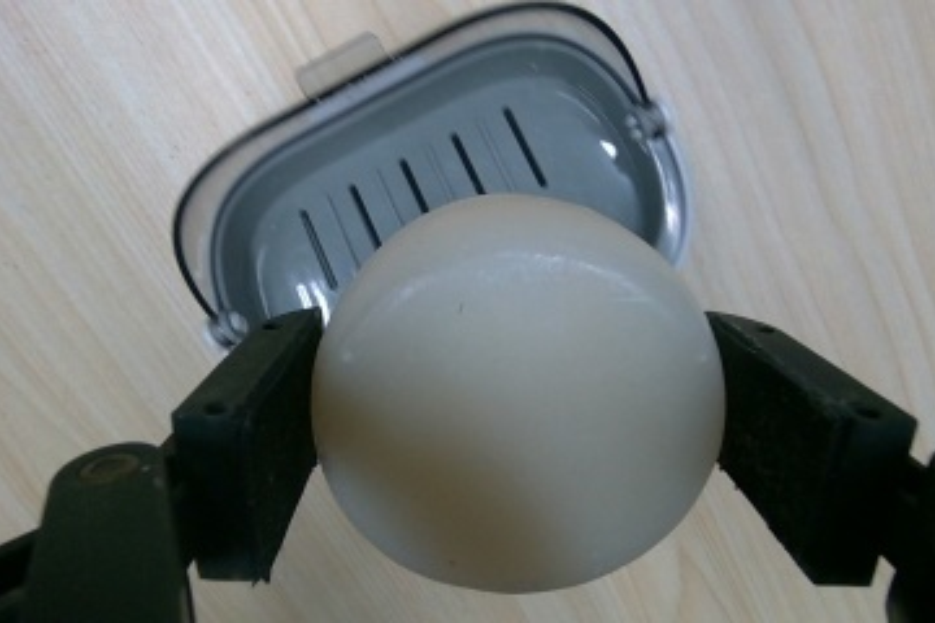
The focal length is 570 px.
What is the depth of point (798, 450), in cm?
7.3
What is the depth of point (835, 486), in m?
0.068
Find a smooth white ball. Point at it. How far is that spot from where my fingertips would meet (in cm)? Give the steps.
Where the fingertips would meet: at (505, 354), depth: about 11.2 cm
Smooth white ball: at (518, 375), depth: about 7.4 cm
Ahead = object depth - fingertip depth = 7.4 - 11.2 = -3.8 cm
Right of the fingertips: about -0.1 cm
Down from the fingertips: about 0.0 cm
Straight-line distance = sqrt(ahead^2 + right^2 + down^2) = sqrt((-3.8)^2 + (-0.1)^2 + 0.0^2) = 3.8 cm
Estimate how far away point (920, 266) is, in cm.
19.8
